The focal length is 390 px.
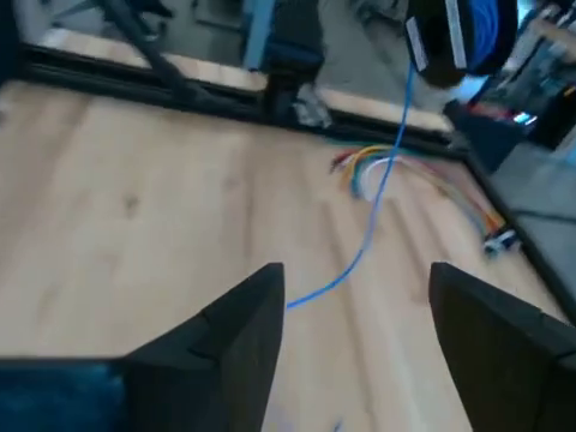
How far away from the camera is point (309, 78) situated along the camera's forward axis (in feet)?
1.897

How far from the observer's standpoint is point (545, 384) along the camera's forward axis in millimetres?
56

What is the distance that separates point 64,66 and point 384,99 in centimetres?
263.9

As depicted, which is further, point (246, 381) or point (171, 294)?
point (171, 294)

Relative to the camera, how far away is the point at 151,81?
600mm

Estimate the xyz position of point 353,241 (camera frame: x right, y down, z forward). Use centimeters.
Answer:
(8.3, 3.2, 48.2)

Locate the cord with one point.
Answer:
(388, 168)

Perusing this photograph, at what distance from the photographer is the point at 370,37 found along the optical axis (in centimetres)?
389.3

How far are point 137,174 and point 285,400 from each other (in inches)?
12.23

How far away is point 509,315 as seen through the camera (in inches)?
2.67

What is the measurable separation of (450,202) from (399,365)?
32.7 cm

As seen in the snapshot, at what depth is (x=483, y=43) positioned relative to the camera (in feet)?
0.704

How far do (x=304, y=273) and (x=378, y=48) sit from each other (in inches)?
150.21

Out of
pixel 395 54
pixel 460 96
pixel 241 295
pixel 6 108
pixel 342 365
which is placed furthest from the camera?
pixel 395 54

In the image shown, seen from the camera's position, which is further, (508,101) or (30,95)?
(508,101)

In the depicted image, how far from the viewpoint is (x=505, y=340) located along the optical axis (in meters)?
0.066

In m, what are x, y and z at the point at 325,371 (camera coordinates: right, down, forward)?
(0.035, 0.141, 0.348)

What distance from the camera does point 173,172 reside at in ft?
1.631
